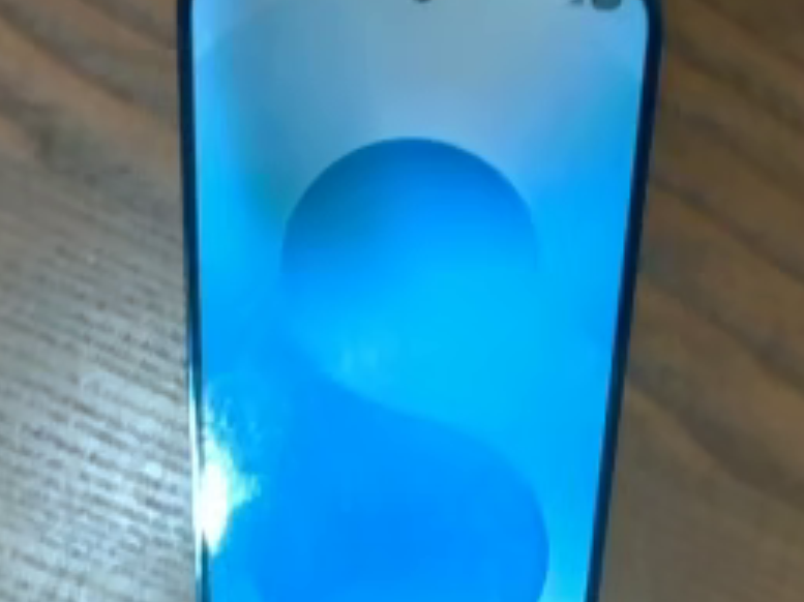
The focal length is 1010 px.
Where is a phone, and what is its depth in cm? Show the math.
Pixel: (420, 88)
Endpoints: (194, 372), (622, 372)
Size in pixels = 622 - 194 = 428 px
True size ≈ 7.4 cm
Distance from the camera = focal length · true size / size in pixels = 1010 · 7.4 / 428 = 17.5 cm
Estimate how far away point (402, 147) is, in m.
0.162
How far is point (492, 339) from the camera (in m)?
0.174
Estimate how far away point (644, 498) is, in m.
0.196
